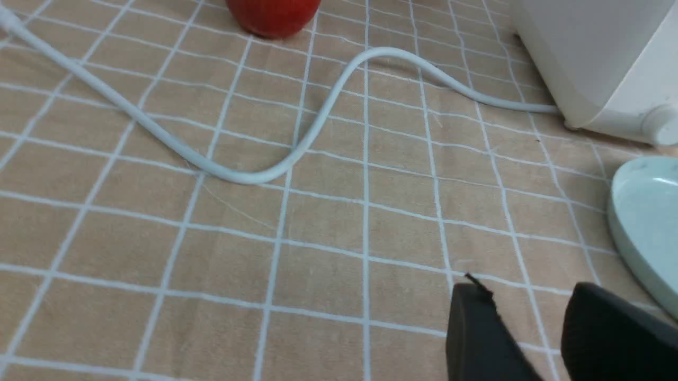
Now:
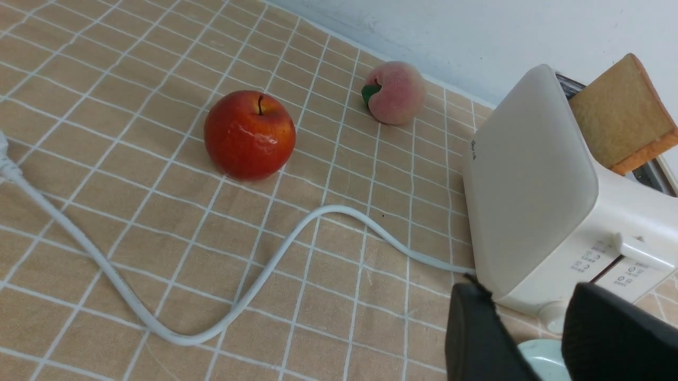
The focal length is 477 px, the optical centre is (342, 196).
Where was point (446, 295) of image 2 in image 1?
[528, 132]
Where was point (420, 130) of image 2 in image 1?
out of view
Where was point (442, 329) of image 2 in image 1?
[532, 163]
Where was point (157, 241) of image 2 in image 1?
[191, 94]
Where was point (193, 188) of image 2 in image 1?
[219, 48]
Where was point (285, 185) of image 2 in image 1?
[320, 43]
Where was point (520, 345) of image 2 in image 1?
[623, 168]
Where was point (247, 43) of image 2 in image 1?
out of view
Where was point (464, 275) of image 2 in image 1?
[541, 113]
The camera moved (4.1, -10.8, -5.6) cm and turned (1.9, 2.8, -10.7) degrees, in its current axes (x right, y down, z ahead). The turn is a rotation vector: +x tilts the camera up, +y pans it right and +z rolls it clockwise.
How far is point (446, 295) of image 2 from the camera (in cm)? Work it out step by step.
Same point in image 1: (528, 132)
Lens distortion: small
Corrected for the turn = (528, 132) rotated by (-1.9, -2.8, 10.7) degrees = (508, 182)
Parallax in y = 182 - 295 = -113 px
Pixels from centre = 182 - 196 = -14 px
Depth = (focal length * move down - pixels from centre * move ahead) / parallax = (477 * (-10.8) - (-14) * (-5.6)) / (-113) = (-5151.6 - 78.4) / (-113) = -5230 / (-113) = 46.3 cm
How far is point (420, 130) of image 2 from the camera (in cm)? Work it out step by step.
Same point in image 1: out of view, so can't triangulate
Depth by eye: about 65.0 cm
